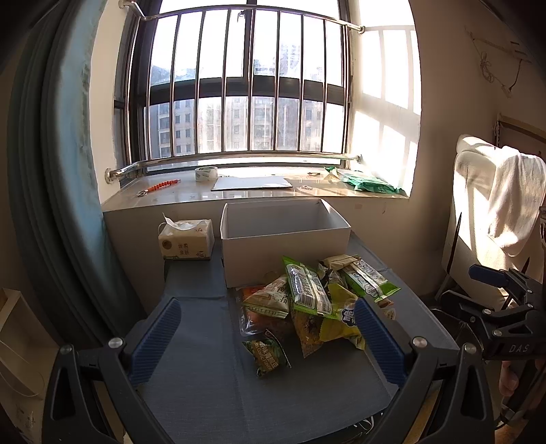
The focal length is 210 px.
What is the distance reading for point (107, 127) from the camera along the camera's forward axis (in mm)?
564

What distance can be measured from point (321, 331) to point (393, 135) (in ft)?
2.97

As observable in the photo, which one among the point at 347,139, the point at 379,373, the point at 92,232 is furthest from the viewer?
the point at 347,139

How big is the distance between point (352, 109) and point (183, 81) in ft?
3.05

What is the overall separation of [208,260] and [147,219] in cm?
25.3

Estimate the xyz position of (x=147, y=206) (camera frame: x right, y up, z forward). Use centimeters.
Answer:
(-36.7, 9.1, 55.7)

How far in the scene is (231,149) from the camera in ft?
3.13

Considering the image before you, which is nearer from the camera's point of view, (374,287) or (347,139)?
(374,287)

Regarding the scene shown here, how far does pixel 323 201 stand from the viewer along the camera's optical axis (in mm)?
604

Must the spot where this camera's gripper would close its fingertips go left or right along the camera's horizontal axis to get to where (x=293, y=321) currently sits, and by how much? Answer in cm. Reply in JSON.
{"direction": "right", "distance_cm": 3.7}

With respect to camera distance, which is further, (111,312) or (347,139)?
(347,139)

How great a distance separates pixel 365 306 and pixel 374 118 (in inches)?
43.42

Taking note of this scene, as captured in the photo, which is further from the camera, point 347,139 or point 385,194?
point 347,139

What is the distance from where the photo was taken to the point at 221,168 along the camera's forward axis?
106.0 cm

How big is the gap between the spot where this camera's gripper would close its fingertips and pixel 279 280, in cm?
22.3

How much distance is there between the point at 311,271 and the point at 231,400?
270 millimetres

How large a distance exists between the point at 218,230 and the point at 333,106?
3.096 feet

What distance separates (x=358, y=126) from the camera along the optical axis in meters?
0.99

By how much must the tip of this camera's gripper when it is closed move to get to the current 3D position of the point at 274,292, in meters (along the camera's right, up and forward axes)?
(0.008, -0.051, 0.183)

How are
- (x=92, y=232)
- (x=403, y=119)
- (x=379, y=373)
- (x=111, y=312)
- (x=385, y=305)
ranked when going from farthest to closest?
(x=403, y=119)
(x=111, y=312)
(x=92, y=232)
(x=385, y=305)
(x=379, y=373)

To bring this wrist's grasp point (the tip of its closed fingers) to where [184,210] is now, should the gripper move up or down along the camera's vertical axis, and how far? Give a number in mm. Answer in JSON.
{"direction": "up", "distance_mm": 113}

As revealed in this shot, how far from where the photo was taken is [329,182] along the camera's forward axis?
33.15 inches

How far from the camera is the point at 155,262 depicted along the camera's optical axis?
0.64 m

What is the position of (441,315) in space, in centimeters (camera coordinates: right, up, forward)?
(108.1, -49.0, 91.5)

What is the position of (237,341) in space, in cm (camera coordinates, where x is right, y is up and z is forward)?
(-5.2, -17.5, 31.7)

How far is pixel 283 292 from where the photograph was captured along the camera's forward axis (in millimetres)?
327

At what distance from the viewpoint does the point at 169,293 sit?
40.8cm
